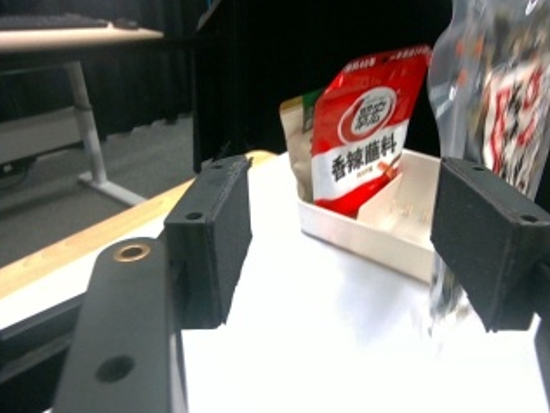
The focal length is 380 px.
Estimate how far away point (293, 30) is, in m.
1.311
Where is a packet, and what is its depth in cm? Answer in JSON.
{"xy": [366, 103], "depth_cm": 40.1}
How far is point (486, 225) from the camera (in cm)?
8.5
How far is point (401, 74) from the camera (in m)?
0.404
